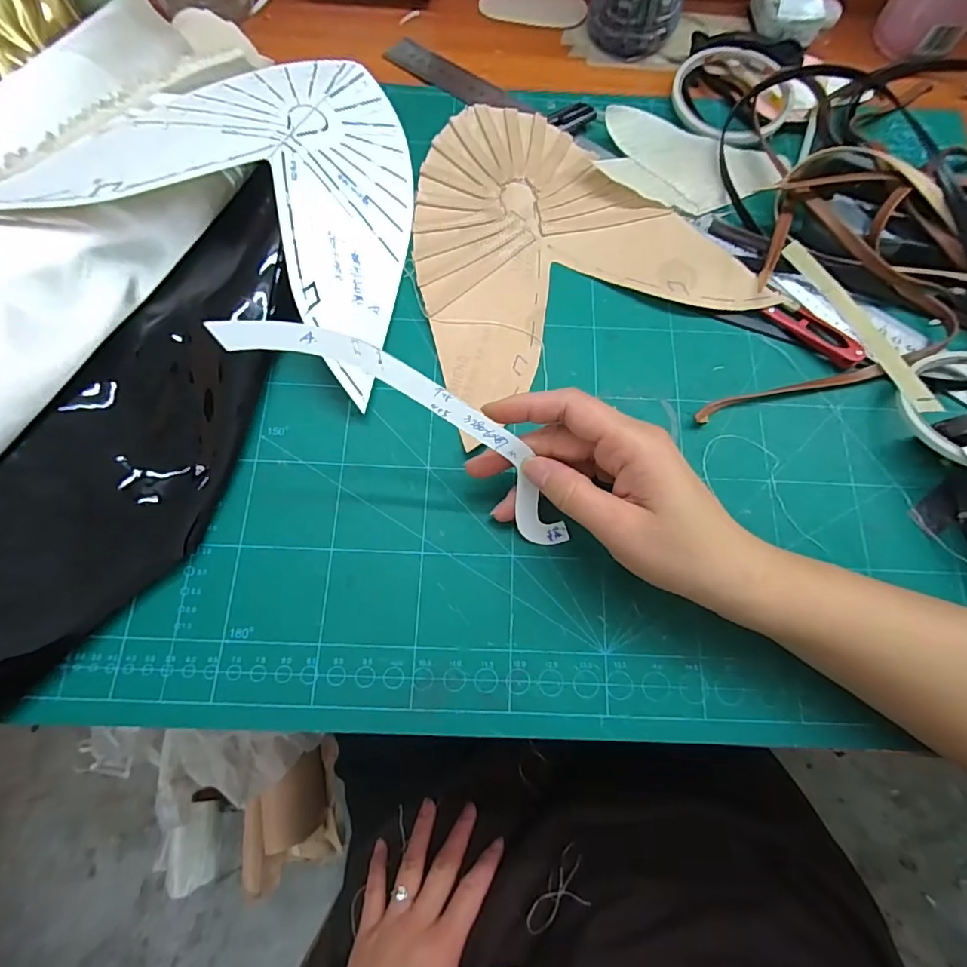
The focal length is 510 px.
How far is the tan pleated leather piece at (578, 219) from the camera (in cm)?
33.9
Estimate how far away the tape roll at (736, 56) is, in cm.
38.0
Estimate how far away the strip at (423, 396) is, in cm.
25.0
